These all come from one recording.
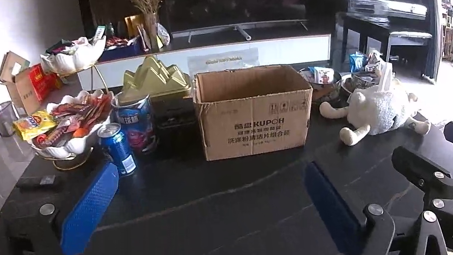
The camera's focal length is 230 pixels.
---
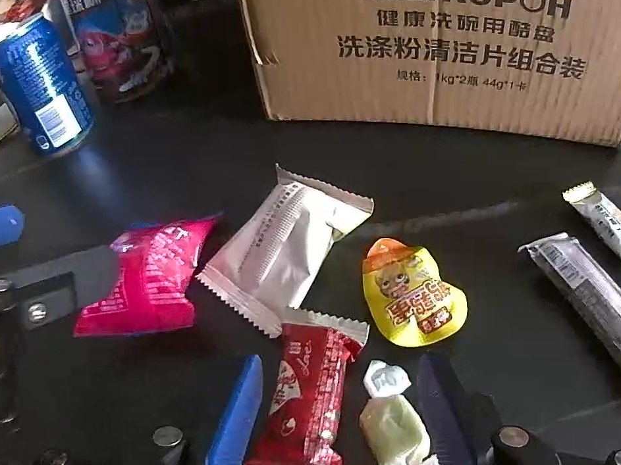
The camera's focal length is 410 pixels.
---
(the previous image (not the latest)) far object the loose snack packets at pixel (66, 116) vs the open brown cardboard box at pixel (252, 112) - the loose snack packets
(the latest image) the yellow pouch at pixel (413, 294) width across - 1.3 in
